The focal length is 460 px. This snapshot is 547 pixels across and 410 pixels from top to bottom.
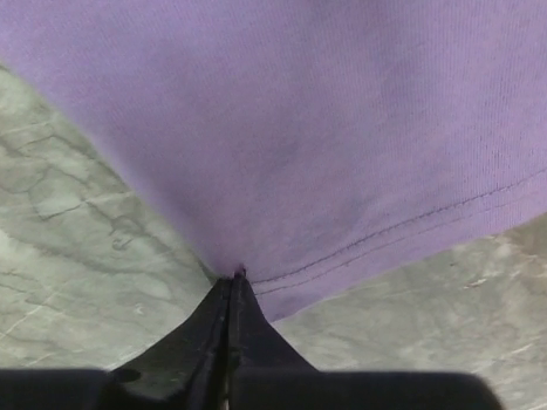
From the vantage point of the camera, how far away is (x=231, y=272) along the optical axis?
14.0 centimetres

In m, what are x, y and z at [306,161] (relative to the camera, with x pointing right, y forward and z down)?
(0.008, 0.115, -0.011)

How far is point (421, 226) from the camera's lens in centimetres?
14.1

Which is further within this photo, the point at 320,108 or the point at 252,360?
the point at 320,108

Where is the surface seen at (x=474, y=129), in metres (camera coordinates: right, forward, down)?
(0.050, 0.119, -0.019)

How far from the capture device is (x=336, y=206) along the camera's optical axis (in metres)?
0.129

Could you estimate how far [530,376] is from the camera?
27.7cm

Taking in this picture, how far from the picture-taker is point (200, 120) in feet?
0.329

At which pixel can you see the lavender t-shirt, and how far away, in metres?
(333,107), 0.106 metres

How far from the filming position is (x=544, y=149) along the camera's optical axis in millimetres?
128

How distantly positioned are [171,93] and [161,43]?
0.011 m

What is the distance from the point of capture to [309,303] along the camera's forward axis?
0.160 metres

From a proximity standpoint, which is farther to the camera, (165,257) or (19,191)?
(165,257)

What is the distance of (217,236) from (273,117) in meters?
0.039

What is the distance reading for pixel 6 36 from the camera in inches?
3.12

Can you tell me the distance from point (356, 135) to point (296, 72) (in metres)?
0.024

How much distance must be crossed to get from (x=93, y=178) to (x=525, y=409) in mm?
351

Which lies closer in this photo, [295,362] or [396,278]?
[295,362]
